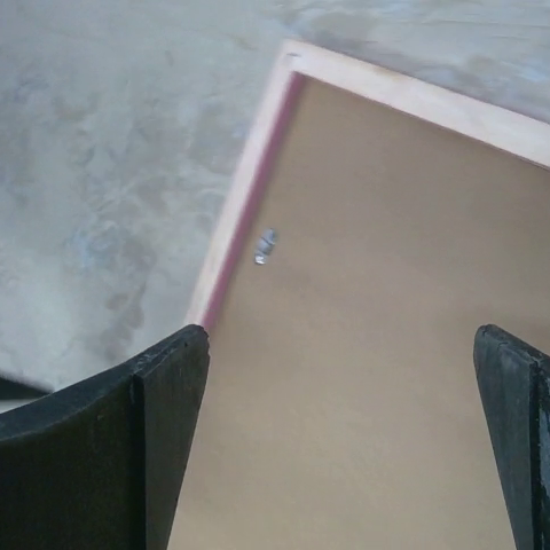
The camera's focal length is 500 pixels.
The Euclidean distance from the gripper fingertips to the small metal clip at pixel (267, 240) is 0.155 meters.
